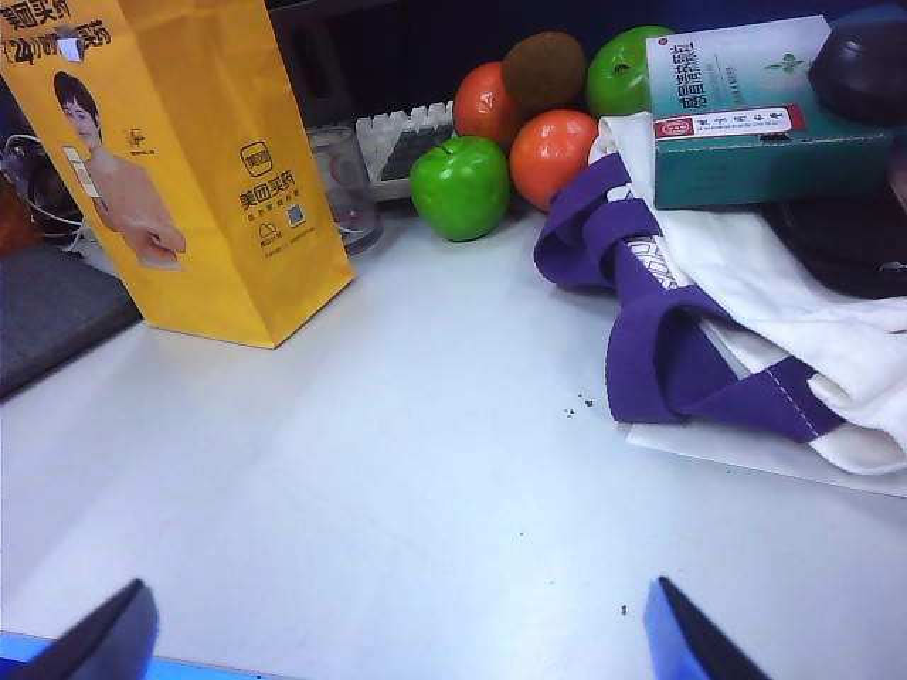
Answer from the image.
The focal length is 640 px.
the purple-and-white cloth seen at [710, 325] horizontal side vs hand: Right.
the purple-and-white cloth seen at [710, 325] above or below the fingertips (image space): Above.
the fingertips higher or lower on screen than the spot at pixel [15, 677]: Higher.
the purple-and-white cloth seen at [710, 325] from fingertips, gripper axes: Right by 11.3 cm / down by 5.9 cm / forward by 18.1 cm.
